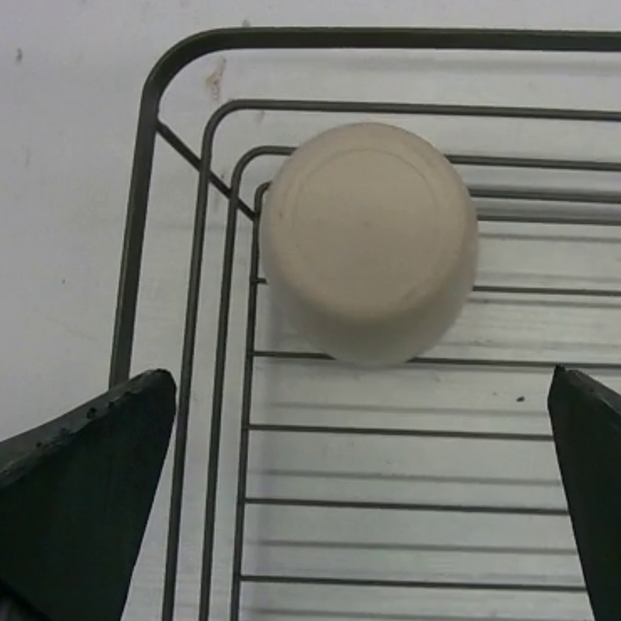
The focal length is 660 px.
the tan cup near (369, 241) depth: 17 centimetres
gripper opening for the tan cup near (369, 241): 6 centimetres
